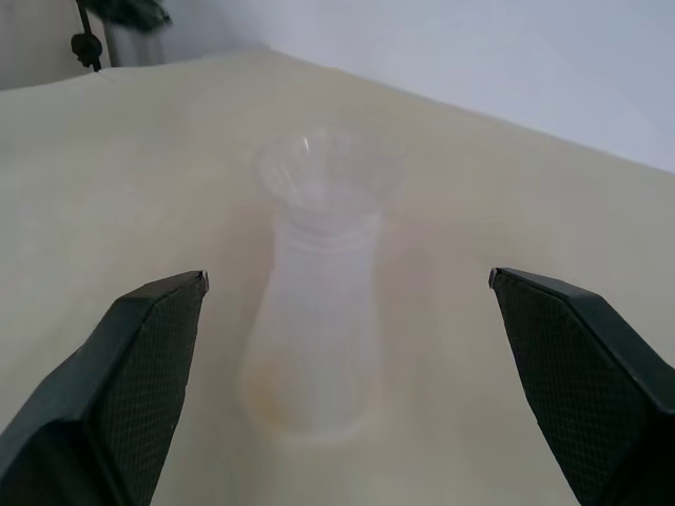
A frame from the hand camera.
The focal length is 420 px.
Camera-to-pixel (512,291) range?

3.7 inches.

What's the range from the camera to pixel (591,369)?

2.6 inches.

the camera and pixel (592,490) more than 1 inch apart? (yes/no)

Yes.

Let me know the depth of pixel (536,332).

3.2 inches.

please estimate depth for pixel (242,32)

34.5 inches.

